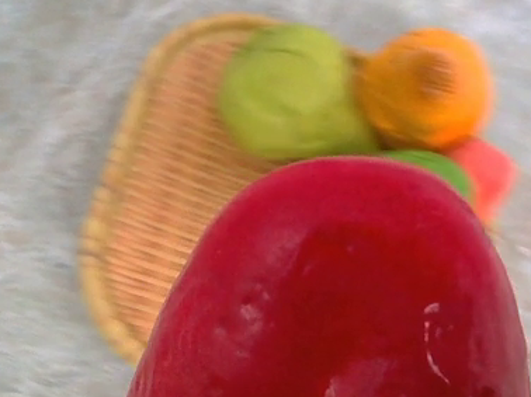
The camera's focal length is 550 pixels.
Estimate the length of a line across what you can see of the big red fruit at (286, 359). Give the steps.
Physical size ≈ 5.0 cm
Edges: (142, 359), (527, 359)
Size in pixels = 527 - 142 = 385 px
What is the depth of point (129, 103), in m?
0.257
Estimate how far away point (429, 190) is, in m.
0.071
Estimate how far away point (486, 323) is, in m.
0.066
